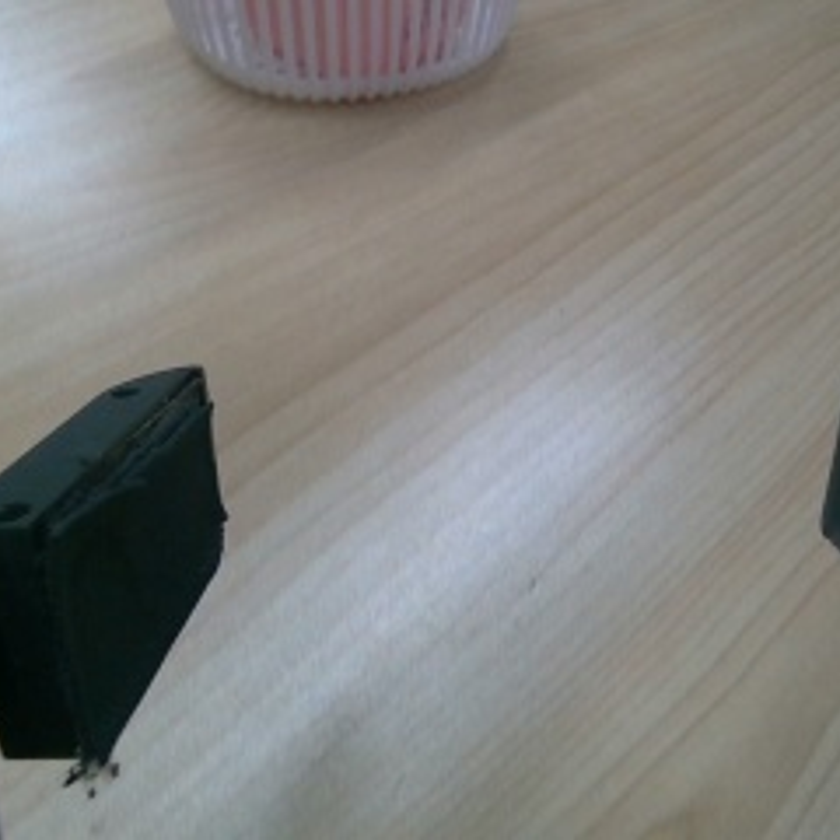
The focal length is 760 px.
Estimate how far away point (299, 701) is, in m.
0.153
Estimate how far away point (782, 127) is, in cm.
28.4
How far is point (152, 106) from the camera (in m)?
0.257
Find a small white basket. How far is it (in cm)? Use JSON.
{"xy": [323, 50], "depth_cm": 24.4}
